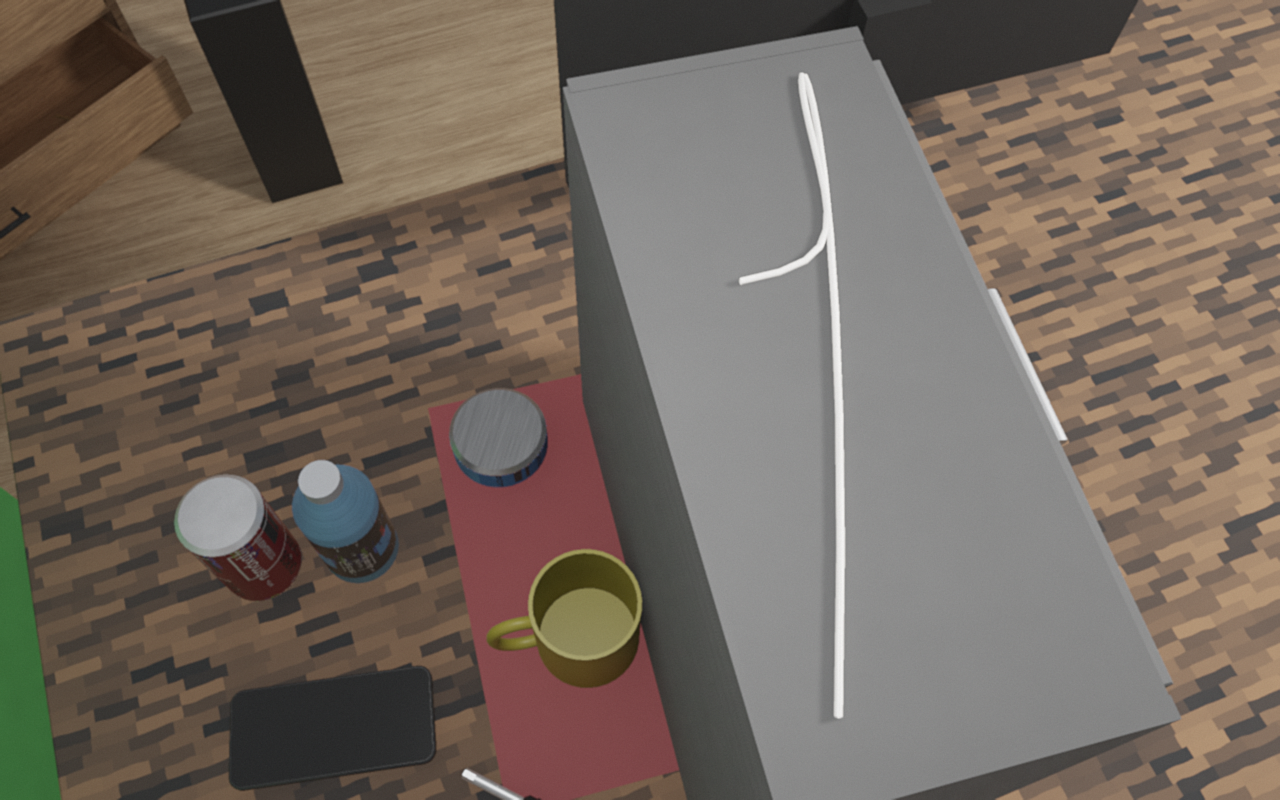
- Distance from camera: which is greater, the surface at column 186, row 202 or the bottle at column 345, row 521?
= surface at column 186, row 202
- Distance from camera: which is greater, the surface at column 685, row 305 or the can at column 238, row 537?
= can at column 238, row 537
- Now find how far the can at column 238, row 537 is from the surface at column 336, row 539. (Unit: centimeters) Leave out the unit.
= 7.0
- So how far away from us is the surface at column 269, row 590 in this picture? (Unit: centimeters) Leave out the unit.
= 90.4
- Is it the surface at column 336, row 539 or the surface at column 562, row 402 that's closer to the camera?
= surface at column 336, row 539
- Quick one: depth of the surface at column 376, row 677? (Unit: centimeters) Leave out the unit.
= 88.7
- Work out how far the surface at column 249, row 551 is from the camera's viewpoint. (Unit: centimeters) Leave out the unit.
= 83.4
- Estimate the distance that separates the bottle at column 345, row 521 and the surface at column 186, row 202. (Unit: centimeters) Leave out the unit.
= 157.5
